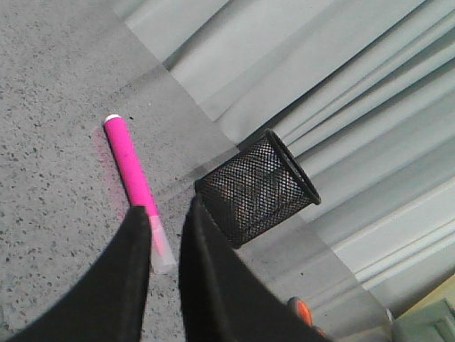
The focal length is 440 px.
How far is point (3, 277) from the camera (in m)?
0.179
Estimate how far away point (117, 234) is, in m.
0.094
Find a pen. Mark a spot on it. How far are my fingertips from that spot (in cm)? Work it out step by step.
Where the fingertips would meet: pixel (167, 237), depth: about 11.6 cm
Pen: pixel (129, 161), depth: about 32.4 cm
Ahead = object depth - fingertip depth = 32.4 - 11.6 = 20.8 cm
Right of the fingertips: about -2.9 cm
Down from the fingertips: about 0.3 cm
Distance = sqrt(ahead^2 + right^2 + down^2) = sqrt(20.8^2 + (-2.9)^2 + 0.3^2) = 21.0 cm
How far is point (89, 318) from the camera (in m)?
0.065
